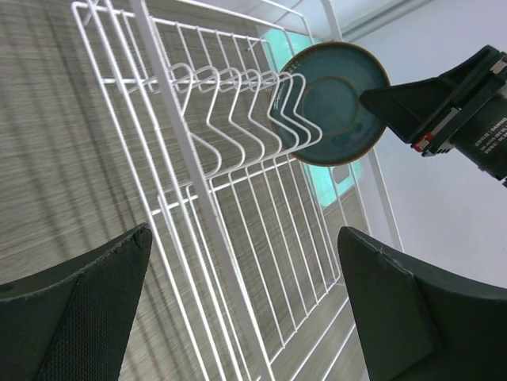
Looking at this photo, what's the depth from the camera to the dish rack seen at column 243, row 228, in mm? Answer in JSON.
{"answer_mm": 360}
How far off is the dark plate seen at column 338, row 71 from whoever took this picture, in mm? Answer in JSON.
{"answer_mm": 349}
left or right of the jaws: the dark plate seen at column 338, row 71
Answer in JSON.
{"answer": "right"}
